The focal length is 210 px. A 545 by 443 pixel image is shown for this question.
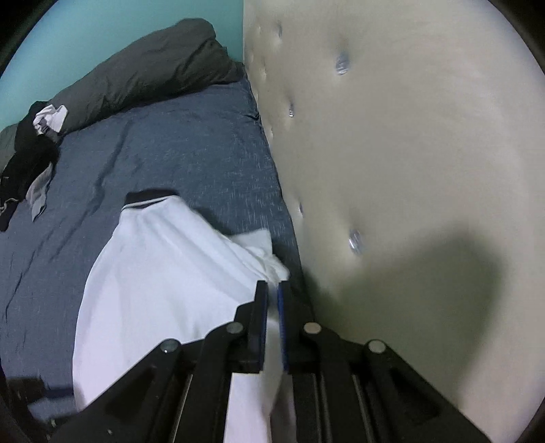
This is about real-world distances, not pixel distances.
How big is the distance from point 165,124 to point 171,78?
0.685 ft

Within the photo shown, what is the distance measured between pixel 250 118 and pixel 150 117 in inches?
14.16

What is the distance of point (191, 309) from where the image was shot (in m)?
0.153

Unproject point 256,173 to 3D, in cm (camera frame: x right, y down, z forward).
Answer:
(-2.9, -11.1, 36.8)

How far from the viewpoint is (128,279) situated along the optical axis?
0.561 feet

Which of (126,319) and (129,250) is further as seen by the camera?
(129,250)

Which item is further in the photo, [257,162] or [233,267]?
[257,162]

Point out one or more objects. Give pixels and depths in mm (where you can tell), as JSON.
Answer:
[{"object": "dark grey duvet", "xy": [143, 75]}, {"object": "cream tufted headboard", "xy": [409, 170]}, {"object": "shirt", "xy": [164, 290], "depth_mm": 164}, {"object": "collar", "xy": [150, 198]}]

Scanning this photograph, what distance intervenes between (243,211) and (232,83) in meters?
0.553

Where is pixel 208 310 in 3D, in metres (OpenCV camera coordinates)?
(-0.050, 0.060, 0.152)

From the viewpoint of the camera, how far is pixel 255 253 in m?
0.184

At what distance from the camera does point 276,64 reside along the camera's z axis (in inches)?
11.31

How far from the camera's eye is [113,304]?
0.511ft

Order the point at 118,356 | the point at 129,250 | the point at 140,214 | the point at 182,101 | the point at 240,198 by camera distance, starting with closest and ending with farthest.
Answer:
the point at 118,356, the point at 129,250, the point at 140,214, the point at 240,198, the point at 182,101

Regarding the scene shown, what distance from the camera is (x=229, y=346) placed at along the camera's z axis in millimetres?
69

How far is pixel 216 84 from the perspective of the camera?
57.7 centimetres

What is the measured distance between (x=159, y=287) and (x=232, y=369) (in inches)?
5.22

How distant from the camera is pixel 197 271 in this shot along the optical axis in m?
0.173
